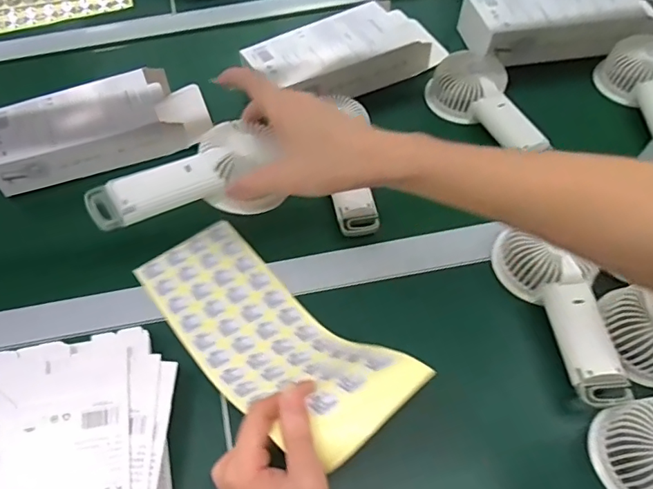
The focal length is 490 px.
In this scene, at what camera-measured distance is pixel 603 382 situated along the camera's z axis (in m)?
0.417

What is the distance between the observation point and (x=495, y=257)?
49.6 cm

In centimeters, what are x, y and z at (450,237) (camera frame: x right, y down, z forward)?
(12.3, -0.4, 52.2)

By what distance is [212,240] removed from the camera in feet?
1.680

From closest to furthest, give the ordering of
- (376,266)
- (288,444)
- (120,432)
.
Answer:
(288,444), (120,432), (376,266)

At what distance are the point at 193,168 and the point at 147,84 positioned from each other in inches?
8.72

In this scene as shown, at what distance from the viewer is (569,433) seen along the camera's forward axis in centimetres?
47.1

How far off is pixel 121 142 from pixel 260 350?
285 millimetres

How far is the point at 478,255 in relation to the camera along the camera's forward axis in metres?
0.508

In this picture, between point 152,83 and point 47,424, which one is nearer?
point 47,424

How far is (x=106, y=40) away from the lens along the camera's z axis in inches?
27.07

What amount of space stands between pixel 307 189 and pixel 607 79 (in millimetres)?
465

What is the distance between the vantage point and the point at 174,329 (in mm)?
447

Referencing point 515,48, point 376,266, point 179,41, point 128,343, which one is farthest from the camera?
point 179,41

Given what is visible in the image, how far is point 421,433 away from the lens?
50.9 centimetres

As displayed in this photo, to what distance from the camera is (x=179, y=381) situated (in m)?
0.407

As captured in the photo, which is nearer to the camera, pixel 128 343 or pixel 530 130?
pixel 128 343

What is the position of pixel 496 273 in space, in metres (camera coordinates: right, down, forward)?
(0.161, 0.030, 0.496)

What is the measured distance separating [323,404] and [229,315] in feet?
0.529

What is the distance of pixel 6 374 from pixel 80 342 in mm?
65

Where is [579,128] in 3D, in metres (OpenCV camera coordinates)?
(0.300, -0.136, 0.648)

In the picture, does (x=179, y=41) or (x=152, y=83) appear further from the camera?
(x=179, y=41)

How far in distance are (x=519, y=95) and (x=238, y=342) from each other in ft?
1.579
